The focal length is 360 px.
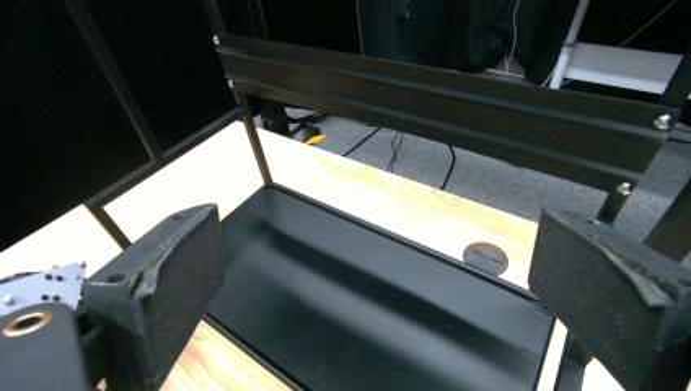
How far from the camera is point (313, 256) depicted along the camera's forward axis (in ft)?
1.265

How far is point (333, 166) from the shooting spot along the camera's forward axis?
512mm

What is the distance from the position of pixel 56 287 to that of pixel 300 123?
1567mm

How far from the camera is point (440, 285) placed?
13.60 inches

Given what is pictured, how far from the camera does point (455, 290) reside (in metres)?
0.340

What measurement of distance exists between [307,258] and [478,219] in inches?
8.05

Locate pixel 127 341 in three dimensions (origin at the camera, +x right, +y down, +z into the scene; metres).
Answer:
(-0.038, 0.026, 0.062)

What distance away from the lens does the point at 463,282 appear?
0.346 metres

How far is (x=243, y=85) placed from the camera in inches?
14.59

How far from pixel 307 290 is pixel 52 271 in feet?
0.806

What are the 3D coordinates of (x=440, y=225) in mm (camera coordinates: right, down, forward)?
(112, 36, 414)

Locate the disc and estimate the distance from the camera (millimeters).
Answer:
(484,259), 372 millimeters

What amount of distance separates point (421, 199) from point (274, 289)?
0.690 feet

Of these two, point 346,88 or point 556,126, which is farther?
point 346,88

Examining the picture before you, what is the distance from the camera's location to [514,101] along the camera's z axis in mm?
226

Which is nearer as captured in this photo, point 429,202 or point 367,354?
point 367,354

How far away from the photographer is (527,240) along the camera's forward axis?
388mm

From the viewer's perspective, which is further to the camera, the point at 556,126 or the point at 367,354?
the point at 367,354
